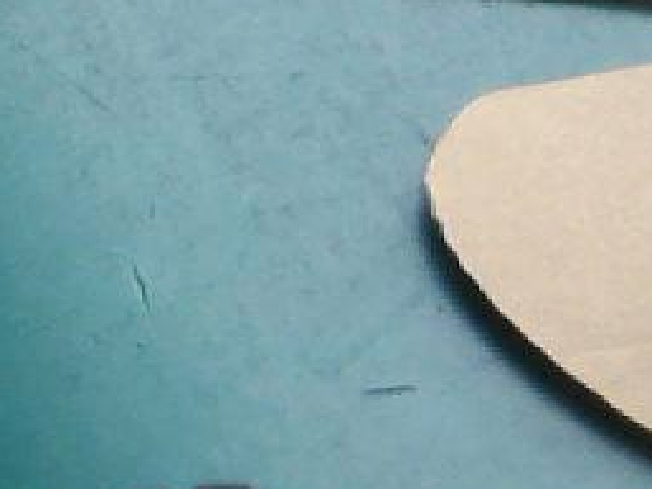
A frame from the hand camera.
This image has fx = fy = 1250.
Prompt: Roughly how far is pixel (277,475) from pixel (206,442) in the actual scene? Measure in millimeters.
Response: 14 millimeters.

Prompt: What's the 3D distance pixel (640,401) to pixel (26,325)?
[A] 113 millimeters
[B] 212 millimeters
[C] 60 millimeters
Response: [A] 113 millimeters

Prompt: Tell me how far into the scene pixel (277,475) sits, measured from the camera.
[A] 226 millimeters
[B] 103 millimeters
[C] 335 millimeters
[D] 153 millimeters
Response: [A] 226 millimeters

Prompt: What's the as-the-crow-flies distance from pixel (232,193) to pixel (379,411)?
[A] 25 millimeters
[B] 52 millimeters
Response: [B] 52 millimeters

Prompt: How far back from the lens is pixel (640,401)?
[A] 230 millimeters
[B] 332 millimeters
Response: [A] 230 millimeters

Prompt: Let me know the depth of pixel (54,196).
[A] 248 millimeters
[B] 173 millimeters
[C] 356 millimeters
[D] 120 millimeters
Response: [A] 248 millimeters

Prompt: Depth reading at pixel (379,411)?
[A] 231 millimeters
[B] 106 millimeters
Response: [A] 231 millimeters

